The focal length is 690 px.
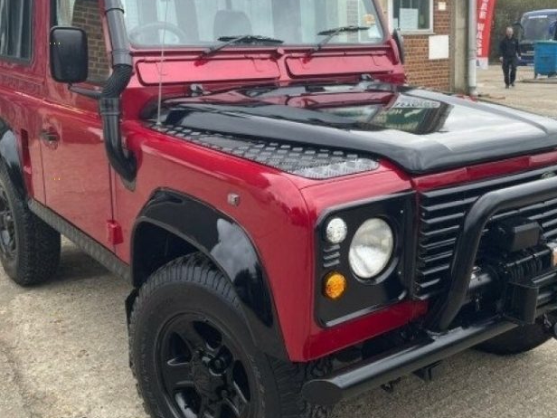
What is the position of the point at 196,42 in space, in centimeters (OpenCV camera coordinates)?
(-37, -76, 315)

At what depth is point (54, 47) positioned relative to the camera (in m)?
2.82

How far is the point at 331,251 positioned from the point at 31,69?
8.50ft

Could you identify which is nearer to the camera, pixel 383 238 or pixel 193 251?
pixel 383 238

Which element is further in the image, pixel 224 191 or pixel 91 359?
pixel 91 359

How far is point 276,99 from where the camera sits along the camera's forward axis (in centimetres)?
300

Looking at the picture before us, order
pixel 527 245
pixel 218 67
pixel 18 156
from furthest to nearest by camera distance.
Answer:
pixel 18 156, pixel 218 67, pixel 527 245

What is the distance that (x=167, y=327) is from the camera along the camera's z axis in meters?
2.62

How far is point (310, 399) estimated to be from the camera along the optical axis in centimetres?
210

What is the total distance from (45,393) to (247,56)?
6.06ft

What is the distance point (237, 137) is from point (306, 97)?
1.96 ft

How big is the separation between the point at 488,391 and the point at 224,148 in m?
1.75

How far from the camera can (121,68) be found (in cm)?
285

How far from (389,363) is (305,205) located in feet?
1.87

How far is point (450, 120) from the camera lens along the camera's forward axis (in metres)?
2.63

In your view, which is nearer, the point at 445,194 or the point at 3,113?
the point at 445,194

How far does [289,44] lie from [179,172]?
118cm

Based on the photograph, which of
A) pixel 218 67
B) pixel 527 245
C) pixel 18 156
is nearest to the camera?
pixel 527 245

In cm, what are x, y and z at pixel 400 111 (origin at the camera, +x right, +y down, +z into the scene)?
(50, -40, 278)

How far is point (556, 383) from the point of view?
325 cm

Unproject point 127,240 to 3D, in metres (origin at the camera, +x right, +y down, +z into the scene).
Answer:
(-0.66, 0.14, 3.04)

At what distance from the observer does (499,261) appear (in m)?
2.41

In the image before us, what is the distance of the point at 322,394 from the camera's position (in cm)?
206
